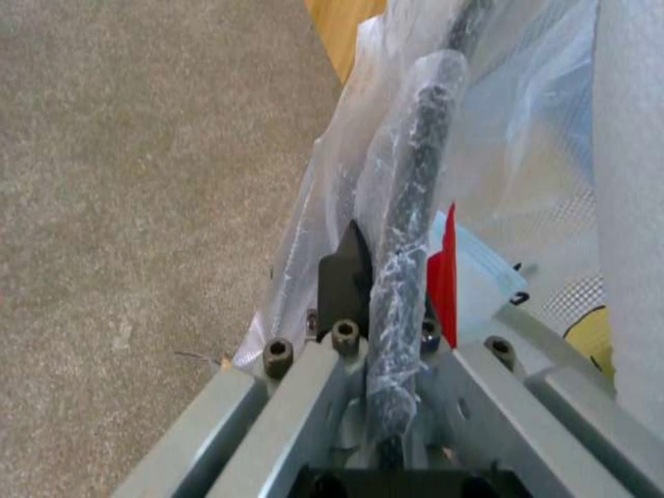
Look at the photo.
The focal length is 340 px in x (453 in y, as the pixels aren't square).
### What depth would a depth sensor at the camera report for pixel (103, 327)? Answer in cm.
Depth: 35.1 centimeters.

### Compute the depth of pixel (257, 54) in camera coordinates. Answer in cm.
About 56.6 centimeters from the camera.

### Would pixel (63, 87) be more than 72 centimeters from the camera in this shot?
no

